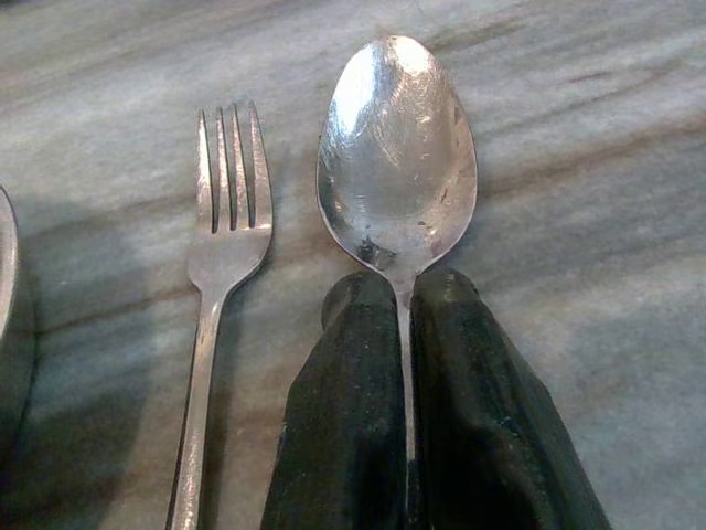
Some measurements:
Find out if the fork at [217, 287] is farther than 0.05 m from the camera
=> Yes.
